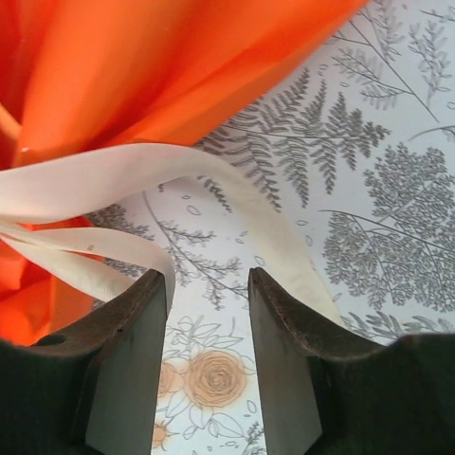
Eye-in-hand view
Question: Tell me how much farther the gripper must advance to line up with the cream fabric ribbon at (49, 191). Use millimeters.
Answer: 27

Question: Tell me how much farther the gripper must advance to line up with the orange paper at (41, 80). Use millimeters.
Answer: 65

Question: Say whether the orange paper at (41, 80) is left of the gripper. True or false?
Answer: true

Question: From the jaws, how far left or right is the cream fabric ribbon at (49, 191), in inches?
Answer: left: 2.6

